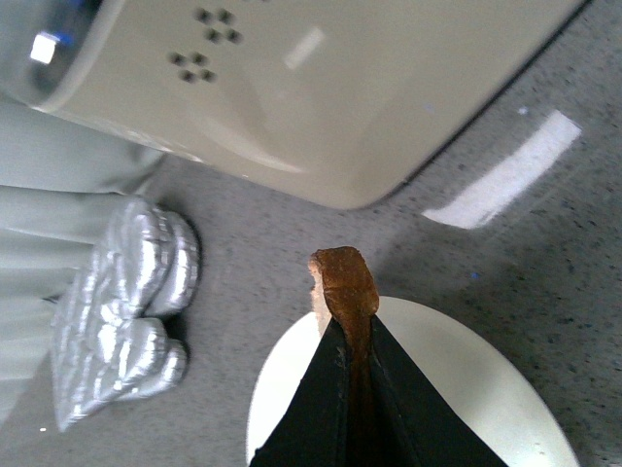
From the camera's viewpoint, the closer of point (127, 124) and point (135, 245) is point (127, 124).
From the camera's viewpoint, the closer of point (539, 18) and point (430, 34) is point (430, 34).
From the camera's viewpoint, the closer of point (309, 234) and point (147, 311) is point (309, 234).
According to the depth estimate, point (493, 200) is 19.0 centimetres from the camera.
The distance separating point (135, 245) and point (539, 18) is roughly 31.1 centimetres.
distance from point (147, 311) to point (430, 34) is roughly 31.3 centimetres
